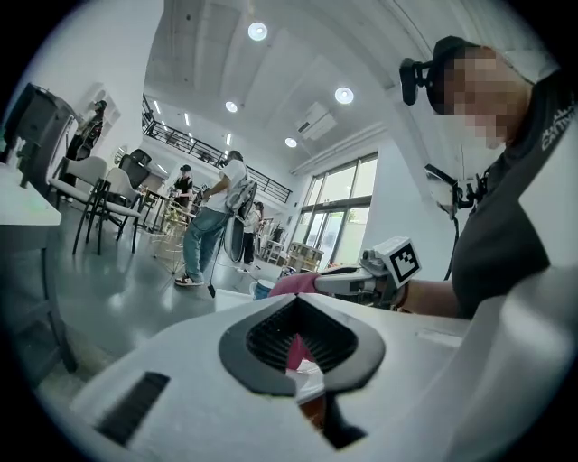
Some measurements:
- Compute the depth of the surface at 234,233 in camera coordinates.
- Somewhere near 1.36 m.
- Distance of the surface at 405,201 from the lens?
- About 2.32 m.
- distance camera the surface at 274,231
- It's roughly 5.89 m from the lens.
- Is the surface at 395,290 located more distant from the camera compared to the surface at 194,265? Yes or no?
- no
